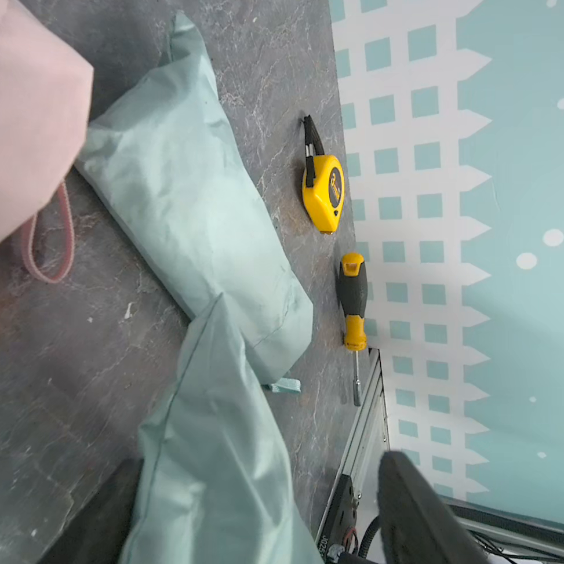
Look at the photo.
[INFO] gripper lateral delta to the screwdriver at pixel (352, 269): right: 0.103 meters
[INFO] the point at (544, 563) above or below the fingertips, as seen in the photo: below
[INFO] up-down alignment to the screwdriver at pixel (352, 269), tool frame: down: 0.113 meters
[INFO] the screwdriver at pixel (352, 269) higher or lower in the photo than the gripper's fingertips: higher
